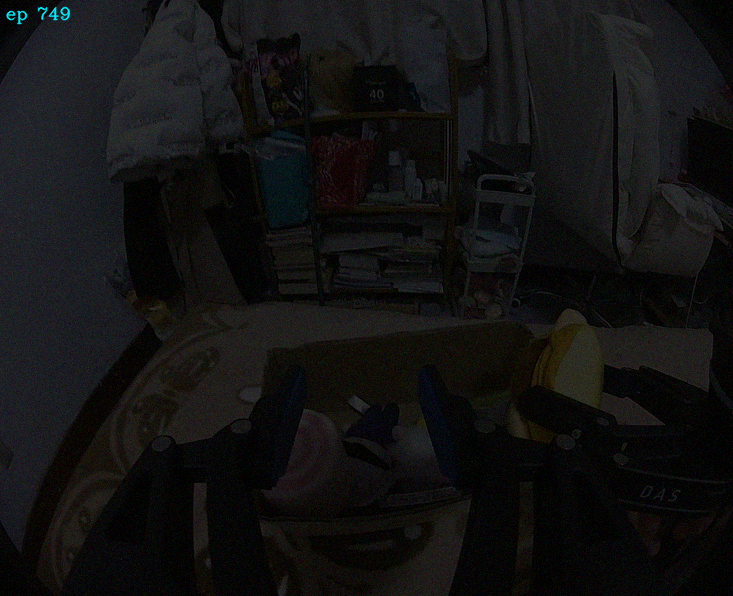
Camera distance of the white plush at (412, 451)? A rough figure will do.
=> 21 centimetres.
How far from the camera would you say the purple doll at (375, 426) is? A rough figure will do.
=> Depth: 23 centimetres.
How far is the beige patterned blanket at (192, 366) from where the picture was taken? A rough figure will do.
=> Looks like 37 centimetres.
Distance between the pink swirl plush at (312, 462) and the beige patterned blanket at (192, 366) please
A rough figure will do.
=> About 32 centimetres apart.
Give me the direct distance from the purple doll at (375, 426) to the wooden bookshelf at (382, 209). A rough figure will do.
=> Around 81 centimetres, point to point.
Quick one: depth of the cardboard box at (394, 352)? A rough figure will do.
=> Looks like 25 centimetres.
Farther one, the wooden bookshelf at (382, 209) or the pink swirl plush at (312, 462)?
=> The wooden bookshelf is further away.
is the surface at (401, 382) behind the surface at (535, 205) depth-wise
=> No
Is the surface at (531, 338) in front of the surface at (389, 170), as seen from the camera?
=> Yes
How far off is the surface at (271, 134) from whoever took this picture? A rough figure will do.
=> Roughly 79 centimetres from the viewpoint.
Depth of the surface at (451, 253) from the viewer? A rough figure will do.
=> About 98 centimetres.
